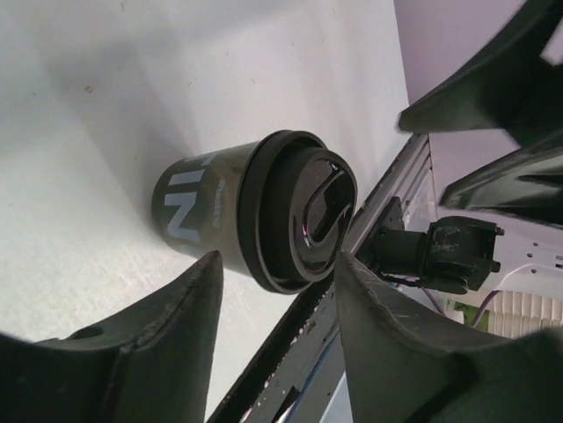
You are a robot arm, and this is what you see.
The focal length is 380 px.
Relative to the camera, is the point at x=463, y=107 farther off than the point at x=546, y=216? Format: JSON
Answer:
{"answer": true}
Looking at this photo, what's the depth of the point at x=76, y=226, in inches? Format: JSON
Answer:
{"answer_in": 8.2}
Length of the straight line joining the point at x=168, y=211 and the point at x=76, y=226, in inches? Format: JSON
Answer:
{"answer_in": 2.0}
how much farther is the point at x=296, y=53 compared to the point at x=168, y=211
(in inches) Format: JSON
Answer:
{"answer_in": 5.6}
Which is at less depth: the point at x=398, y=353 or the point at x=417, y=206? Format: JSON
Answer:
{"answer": "point at x=398, y=353"}
